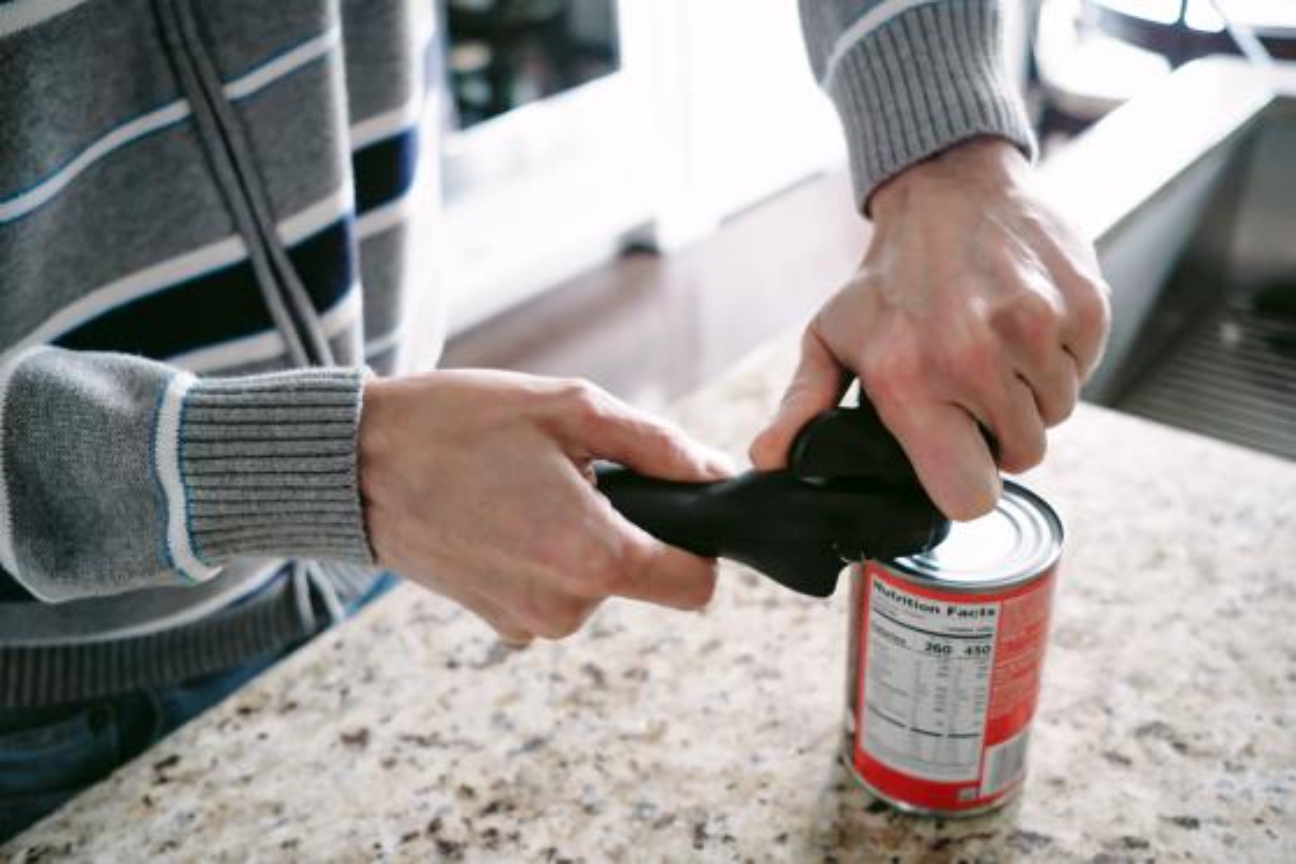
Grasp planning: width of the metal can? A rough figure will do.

75 mm

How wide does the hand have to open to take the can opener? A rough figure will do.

57 mm

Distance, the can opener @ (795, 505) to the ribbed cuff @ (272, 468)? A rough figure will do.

205 mm

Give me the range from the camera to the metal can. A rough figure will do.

673 mm

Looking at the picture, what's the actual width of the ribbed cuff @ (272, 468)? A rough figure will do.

71 mm

